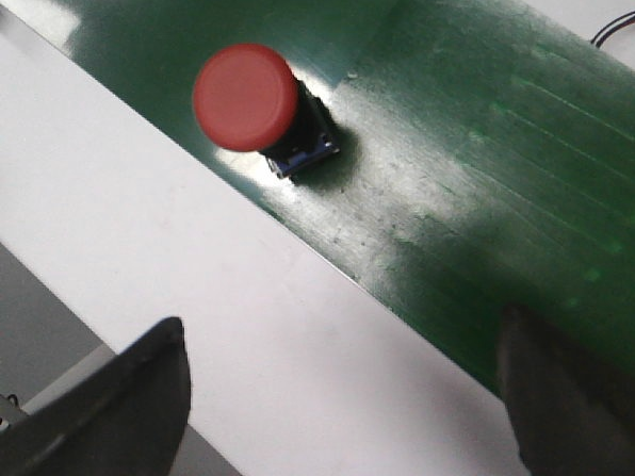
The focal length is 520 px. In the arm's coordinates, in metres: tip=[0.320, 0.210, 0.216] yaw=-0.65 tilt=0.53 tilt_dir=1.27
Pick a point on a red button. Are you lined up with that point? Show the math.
Red button: at (247, 86)
Going straight down, the gripper lands at: (398, 314)
Offset right in the picture ≈ -0.031 m
Offset up in the picture ≈ 0.073 m
Picture right, in the arm's axes = (cos(yaw), sin(yaw)) = (cos(-0.65), sin(-0.65)) = (0.796, -0.605)
Picture up, in the arm's axes = (-sin(yaw), cos(yaw)) = (0.605, 0.796)
Move = offset right * picture right + offset up * picture up = -0.031 * (0.796, -0.605) + 0.073 * (0.605, 0.796) = (0.019, 0.077) m
Target = tip + move = (0.320, 0.210) + (0.019, 0.077) = (0.339, 0.287) m
Length of the move = sqrt(0.019^2 + 0.077^2) = 0.079 m
Lined up (within 0.02 m)? 0.079 >= 0.02, so no
